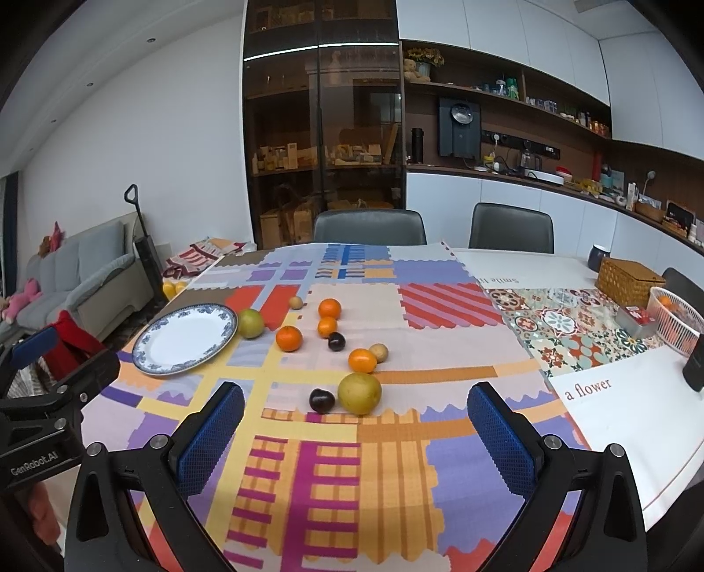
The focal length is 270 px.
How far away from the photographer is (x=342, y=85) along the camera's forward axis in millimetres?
1049

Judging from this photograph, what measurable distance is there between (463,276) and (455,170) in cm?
79.6

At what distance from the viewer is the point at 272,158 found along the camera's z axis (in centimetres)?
132.0

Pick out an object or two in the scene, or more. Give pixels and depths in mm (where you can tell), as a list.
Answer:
- yellow pear (360, 393): 274 mm
- bright cloth (335, 475): 225 mm
- white plate (185, 339): 412 mm
- green pear (251, 324): 405 mm
- desk (625, 409)

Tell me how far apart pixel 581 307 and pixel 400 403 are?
0.513 meters

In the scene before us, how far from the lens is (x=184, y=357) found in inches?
14.49

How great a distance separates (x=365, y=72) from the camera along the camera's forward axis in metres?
1.009

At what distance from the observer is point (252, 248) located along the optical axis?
1.378m

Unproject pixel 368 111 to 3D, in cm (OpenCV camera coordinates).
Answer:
(6.6, -102.0, 118.2)

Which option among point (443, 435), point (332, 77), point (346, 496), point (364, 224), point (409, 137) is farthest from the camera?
point (409, 137)

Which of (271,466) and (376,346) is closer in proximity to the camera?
(271,466)

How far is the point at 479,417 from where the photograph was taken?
0.093 metres

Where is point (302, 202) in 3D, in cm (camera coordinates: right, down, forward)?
(-31.2, -58.0, 146.1)

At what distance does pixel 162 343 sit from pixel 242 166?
116.9 centimetres

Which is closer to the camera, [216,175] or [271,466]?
[271,466]

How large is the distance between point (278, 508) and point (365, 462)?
99 mm

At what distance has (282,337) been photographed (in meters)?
0.384

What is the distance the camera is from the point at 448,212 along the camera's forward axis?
48.30 inches
